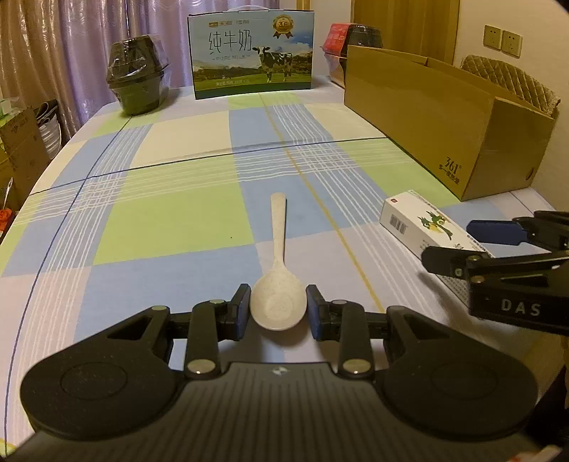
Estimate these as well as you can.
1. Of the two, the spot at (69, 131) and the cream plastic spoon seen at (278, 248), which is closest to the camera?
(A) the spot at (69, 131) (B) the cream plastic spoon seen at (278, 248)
B
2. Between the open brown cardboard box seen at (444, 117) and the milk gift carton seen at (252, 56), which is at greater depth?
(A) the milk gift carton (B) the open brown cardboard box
A
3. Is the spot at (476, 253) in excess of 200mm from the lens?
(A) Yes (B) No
B
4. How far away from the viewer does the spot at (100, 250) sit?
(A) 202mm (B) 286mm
A
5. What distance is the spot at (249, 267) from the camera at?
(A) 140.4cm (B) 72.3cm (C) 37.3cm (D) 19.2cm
D
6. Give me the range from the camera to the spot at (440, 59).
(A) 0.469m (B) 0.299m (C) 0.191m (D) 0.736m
D
